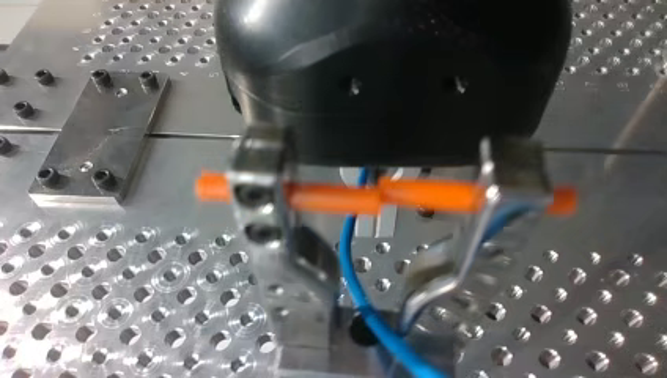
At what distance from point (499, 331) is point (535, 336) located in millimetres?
15

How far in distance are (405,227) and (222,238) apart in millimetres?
92

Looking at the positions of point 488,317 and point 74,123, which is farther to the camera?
point 74,123

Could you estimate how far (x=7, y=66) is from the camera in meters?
0.32

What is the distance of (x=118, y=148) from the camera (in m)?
0.27

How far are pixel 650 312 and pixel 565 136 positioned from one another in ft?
0.35

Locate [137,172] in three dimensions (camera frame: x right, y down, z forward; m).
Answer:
(-0.111, -0.017, 0.265)

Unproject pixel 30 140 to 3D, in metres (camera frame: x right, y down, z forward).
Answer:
(-0.180, -0.037, 0.280)

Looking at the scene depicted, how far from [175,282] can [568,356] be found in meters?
0.18

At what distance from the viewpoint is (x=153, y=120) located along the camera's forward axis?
28.7cm

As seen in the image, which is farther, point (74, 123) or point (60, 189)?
point (74, 123)

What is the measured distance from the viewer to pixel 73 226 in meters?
0.24

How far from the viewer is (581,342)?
0.21 metres

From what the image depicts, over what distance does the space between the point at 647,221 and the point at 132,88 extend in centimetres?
30.0

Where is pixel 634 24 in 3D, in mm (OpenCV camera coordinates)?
(209, -127, 337)

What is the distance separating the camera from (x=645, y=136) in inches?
10.82

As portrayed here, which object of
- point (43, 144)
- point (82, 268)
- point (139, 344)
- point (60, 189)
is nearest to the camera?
point (139, 344)

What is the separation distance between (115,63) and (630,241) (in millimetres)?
324

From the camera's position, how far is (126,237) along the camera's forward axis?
0.791 feet

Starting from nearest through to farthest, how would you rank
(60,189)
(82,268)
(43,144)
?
(82,268) < (60,189) < (43,144)

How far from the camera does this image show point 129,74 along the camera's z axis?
0.31 m

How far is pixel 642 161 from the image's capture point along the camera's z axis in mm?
264

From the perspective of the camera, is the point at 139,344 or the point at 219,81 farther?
the point at 219,81
